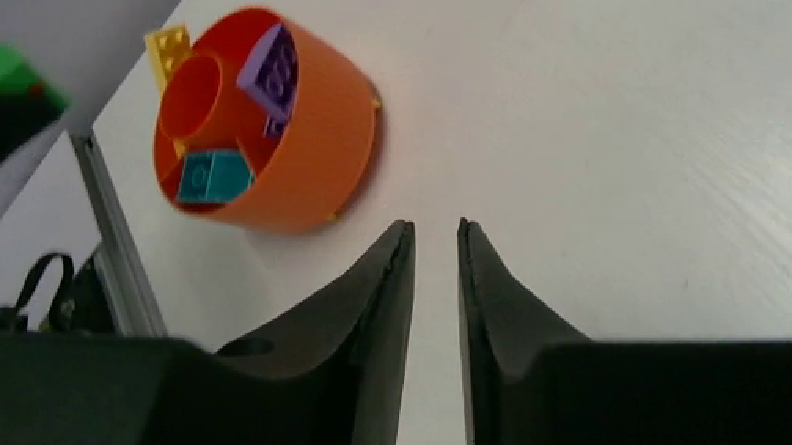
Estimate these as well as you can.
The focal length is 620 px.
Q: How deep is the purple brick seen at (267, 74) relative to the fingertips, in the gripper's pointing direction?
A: about 199 mm
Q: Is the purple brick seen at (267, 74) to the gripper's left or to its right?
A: left
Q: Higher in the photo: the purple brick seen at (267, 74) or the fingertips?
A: the purple brick seen at (267, 74)
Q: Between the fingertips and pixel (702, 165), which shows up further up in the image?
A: pixel (702, 165)
